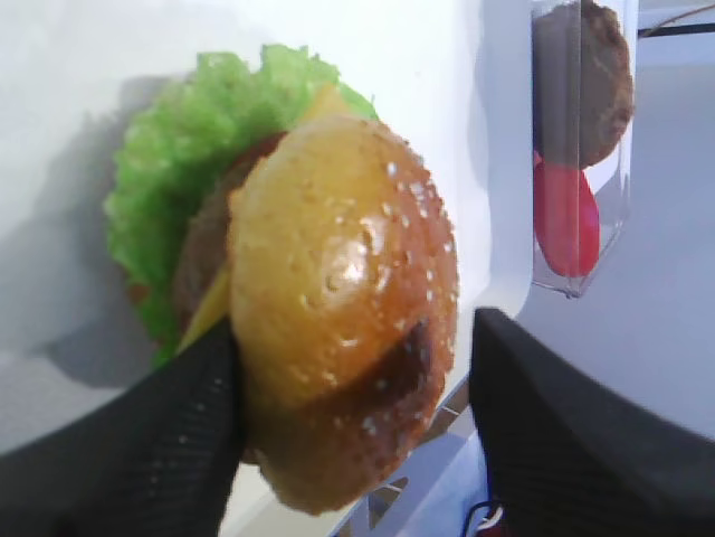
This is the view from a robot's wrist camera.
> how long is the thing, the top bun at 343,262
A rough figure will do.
At full length, the top bun at 343,262 measures close to 8 centimetres.
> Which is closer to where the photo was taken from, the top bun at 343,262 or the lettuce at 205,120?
Between the top bun at 343,262 and the lettuce at 205,120, the lens is nearest to the top bun.
